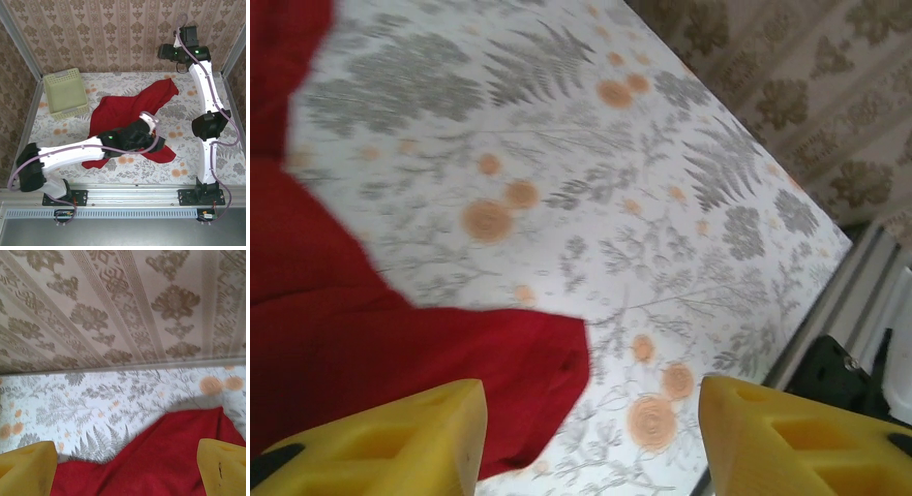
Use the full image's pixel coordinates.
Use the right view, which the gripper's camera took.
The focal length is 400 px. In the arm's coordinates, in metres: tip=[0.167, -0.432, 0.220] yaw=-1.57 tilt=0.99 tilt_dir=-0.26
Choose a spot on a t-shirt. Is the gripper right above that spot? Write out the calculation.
T-shirt: pixel (344, 341)
Going straight down, the gripper lands at: (478, 438)
Offset right in the picture ≈ -0.088 m
Offset up in the picture ≈ 0.051 m
Picture right, in the arm's axes = (cos(yaw), sin(yaw)) = (cos(-1.57), sin(-1.57)) = (0.001, -1.000)
Picture up, in the arm's axes = (-sin(yaw), cos(yaw)) = (1.000, 0.001)
Move = offset right × picture right + offset up × picture up = -0.088 × (0.001, -1.000) + 0.051 × (1.000, 0.001) = (0.051, 0.088) m
Goal = tip + move = (0.167, -0.432) + (0.051, 0.088) = (0.218, -0.344) m
Length of the move = √(0.051² + 0.088²) = 0.102 m
Lined up (within 0.02 m)? 0.102 ≥ 0.02, so no
